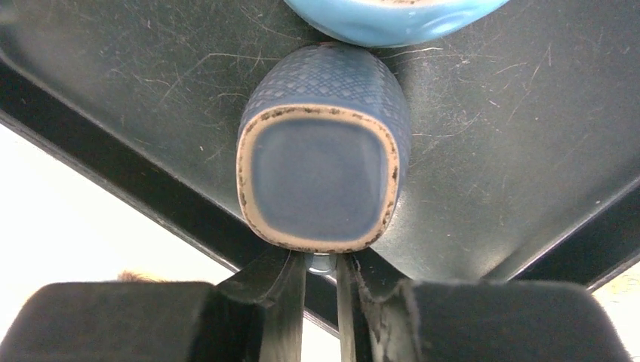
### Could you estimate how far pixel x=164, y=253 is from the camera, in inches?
Pixel x=164, y=253 sits about 8.2 inches away.

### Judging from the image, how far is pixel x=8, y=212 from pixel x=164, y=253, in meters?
They're about 0.101 meters apart.

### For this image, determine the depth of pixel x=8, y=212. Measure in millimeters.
It's about 205 millimeters away.

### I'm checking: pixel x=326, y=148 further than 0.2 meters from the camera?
no

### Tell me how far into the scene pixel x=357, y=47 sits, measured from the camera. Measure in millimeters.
Approximately 122 millimeters.

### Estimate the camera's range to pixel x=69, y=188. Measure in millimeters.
It's about 195 millimeters away.

